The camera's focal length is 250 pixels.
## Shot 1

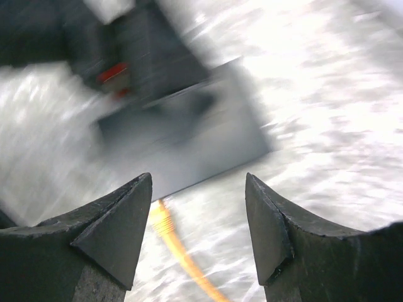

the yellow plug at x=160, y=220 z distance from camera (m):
0.258
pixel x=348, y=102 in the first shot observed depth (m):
0.262
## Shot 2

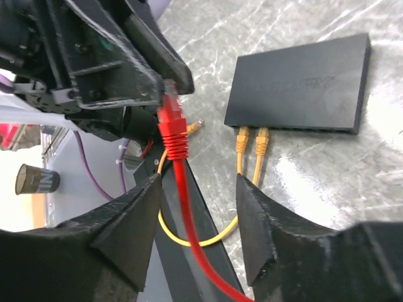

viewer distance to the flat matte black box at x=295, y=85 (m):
0.282
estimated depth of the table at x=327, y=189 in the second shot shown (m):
0.261
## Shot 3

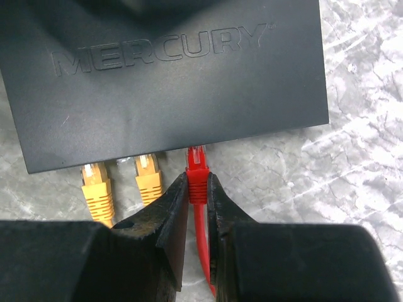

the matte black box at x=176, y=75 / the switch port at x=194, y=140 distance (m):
0.033
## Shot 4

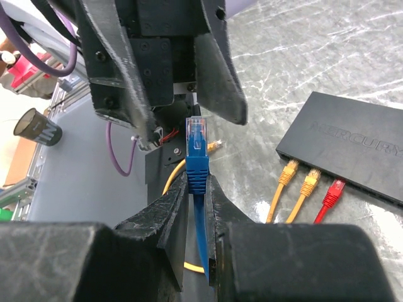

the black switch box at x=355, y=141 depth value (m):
0.279
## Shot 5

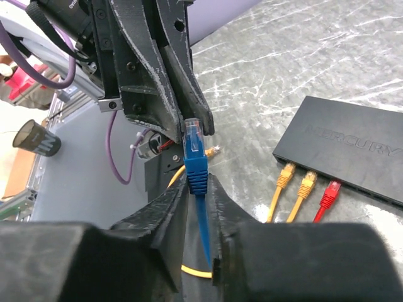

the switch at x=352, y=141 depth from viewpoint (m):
0.286
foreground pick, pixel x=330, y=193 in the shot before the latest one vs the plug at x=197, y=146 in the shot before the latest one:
plug at x=197, y=146 in the shot before the latest one
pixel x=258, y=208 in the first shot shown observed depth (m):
0.108
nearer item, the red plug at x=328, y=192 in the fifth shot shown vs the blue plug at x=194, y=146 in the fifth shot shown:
blue plug
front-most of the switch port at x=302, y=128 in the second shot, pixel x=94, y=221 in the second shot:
pixel x=94, y=221 in the second shot
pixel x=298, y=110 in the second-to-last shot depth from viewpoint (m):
0.365
